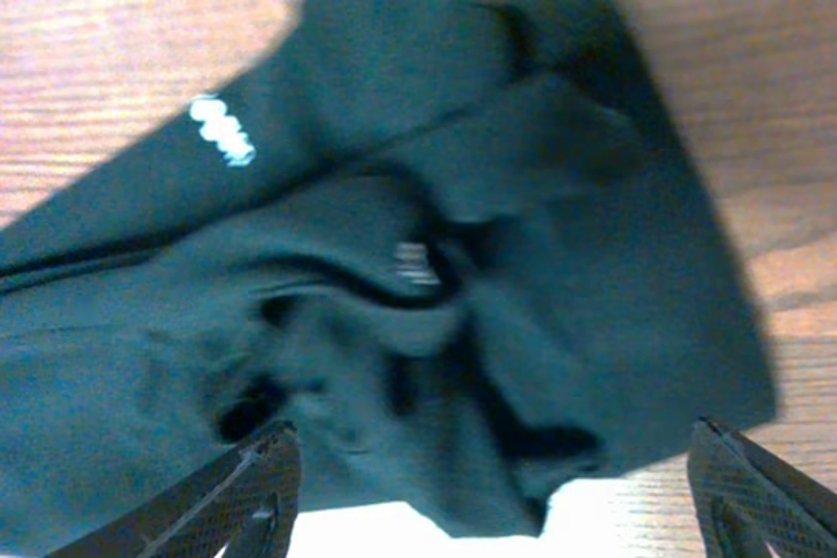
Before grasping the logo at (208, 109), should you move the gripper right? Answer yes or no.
No
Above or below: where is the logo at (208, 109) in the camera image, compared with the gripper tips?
Above
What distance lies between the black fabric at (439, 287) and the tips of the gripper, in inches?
4.5 inches
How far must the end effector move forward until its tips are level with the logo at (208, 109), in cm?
16.9 centimeters
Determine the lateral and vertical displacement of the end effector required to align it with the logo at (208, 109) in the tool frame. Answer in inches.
5.2 inches to the left, then 1.8 inches up
